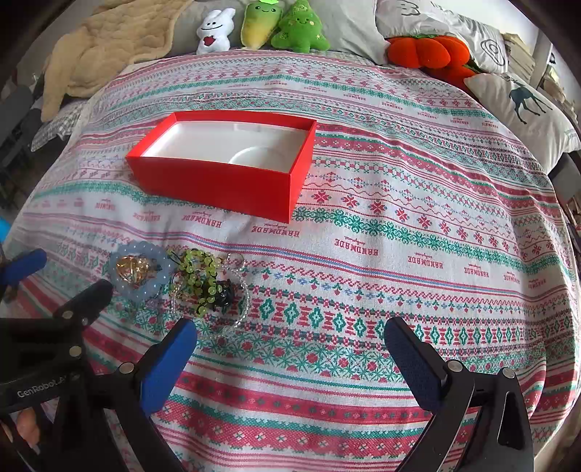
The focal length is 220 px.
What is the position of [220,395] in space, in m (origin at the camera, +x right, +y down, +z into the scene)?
(-0.047, 0.092, 0.121)

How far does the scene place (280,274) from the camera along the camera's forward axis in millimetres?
177

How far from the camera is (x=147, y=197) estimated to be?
21.4cm

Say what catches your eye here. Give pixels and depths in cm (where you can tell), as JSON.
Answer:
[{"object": "green bead strand", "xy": [198, 272]}, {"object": "bedspread", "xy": [417, 236], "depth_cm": 19.9}, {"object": "open red box", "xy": [217, 181], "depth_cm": 17.1}, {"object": "pale blue bead bracelet", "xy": [139, 272]}, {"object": "orange plush", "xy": [429, 50]}, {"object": "clear bead bracelet", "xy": [232, 309]}]

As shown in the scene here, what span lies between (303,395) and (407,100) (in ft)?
1.595

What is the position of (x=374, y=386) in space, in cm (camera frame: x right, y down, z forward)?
(5.9, 9.2, 13.1)

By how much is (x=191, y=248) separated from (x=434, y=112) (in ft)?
1.544

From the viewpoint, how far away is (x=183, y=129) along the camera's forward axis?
0.698 feet

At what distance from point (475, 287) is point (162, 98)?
551mm

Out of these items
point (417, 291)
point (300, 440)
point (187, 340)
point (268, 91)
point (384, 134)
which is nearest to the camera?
point (187, 340)

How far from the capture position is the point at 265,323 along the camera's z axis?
155mm

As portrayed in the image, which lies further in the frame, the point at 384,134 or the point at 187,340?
the point at 384,134

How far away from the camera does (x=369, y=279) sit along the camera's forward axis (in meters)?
0.179

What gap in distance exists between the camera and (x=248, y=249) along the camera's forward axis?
187mm

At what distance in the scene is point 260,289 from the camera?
170 mm

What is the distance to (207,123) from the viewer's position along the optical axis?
213 millimetres

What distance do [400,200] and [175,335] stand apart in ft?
0.763

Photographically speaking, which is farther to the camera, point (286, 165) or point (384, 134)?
point (384, 134)
